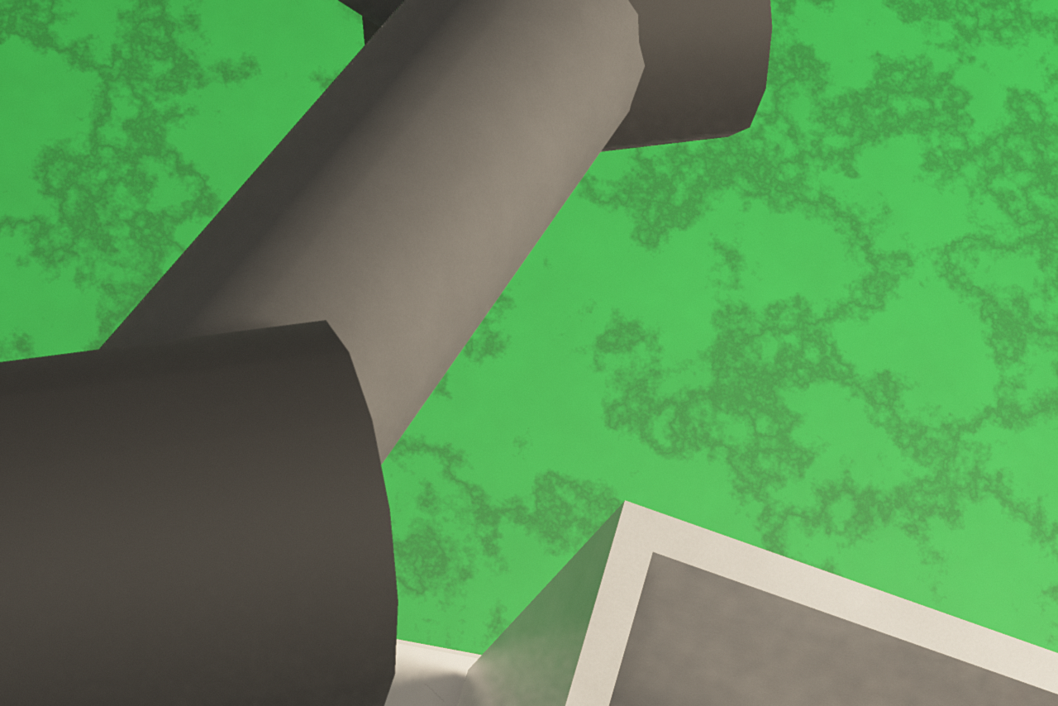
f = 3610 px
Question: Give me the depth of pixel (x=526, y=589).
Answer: 216.6cm

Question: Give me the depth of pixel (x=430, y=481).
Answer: 217.3cm

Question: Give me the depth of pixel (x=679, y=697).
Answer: 118.1cm

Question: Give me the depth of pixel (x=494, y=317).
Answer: 221.6cm

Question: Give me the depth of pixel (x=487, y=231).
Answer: 85.4cm

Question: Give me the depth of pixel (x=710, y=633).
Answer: 111.1cm

